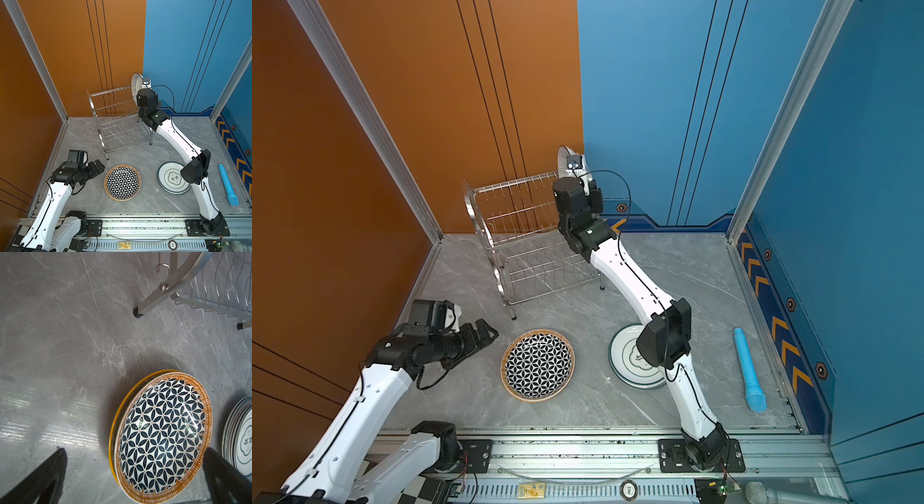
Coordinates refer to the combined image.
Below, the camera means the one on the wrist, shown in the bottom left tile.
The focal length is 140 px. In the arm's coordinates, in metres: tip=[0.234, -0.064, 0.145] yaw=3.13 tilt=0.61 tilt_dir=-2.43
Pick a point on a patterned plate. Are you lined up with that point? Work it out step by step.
Patterned plate: at (164, 437)
Where the gripper would land if lowered vertically: (92, 405)
Error right in the picture ≈ 0.130 m
Error up in the picture ≈ -0.073 m
Picture right, in the arm's axes = (cos(yaw), sin(yaw)) = (cos(3.13), sin(3.13)) = (-1.000, 0.012)
Picture up, in the arm's axes = (-sin(yaw), cos(yaw)) = (-0.012, -1.000)
Move = error right × picture right + error up × picture up = 0.130 × (-1.000, 0.012) + (-0.073) × (-0.012, -1.000) = (-0.129, 0.075) m
New position = tip + move = (0.234, -0.064) + (-0.129, 0.075) = (0.105, 0.011) m
Distance to move = √((-0.129)² + 0.075²) = 0.149 m
Lined up (within 0.02 m)? 0.149 ≥ 0.02, so no
